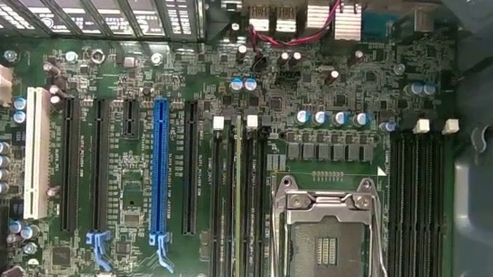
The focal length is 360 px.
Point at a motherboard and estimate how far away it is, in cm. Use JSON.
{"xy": [178, 175], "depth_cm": 24.4}
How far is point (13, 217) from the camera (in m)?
0.239
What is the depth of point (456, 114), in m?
0.249
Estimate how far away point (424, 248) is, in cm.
24.5
